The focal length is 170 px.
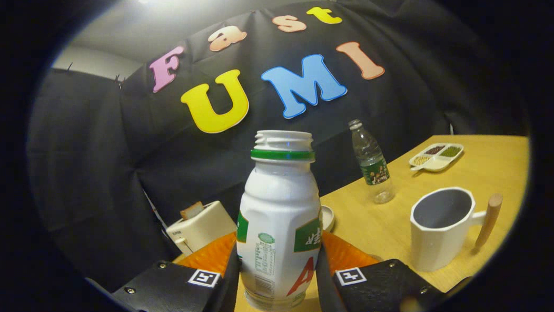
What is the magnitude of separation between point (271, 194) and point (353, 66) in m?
0.928

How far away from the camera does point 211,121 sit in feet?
2.414

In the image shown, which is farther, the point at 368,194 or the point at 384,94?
the point at 384,94

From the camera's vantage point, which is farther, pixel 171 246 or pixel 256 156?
pixel 171 246

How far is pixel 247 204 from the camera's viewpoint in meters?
0.094

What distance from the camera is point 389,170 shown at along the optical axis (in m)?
0.553

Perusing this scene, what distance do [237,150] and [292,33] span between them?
0.818m

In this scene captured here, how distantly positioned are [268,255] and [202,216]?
360mm

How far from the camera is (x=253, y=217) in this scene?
0.295ft

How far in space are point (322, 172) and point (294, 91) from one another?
1.412 feet

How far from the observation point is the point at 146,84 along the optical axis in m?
0.736

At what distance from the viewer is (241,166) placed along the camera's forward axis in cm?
72.1

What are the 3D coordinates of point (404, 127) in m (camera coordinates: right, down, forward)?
(0.649, -0.172, 0.696)

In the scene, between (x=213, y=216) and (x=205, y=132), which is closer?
(x=213, y=216)

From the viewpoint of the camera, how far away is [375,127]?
2.335ft

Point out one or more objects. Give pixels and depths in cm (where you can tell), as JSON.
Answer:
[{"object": "white cup", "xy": [441, 228]}, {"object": "white toaster", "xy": [199, 226], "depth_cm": 34.3}, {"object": "white plastic bottle", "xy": [279, 218], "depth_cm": 8.5}, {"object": "divided white dish", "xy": [436, 156]}, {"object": "clear water bottle", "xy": [372, 162]}, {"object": "wooden table", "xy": [470, 165]}]

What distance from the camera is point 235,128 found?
29.08 inches

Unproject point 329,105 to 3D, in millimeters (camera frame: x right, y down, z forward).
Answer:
(237, -267, 731)
